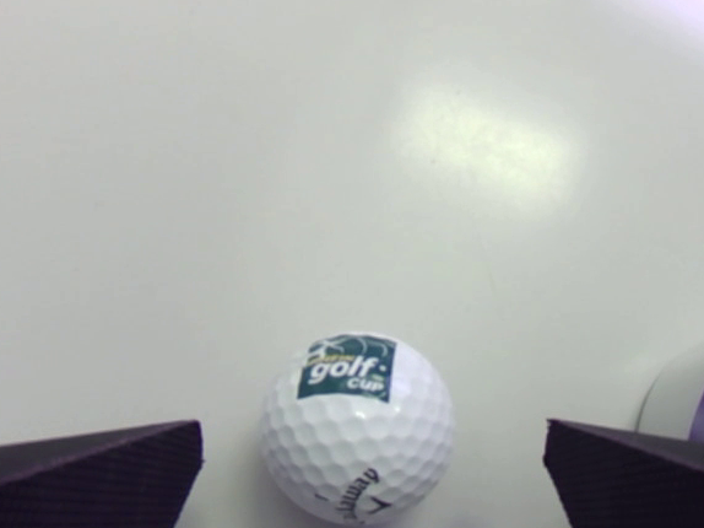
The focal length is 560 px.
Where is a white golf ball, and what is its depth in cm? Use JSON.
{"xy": [357, 427], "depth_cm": 10.4}
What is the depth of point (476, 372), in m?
0.150
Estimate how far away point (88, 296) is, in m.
0.150
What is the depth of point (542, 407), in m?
0.148
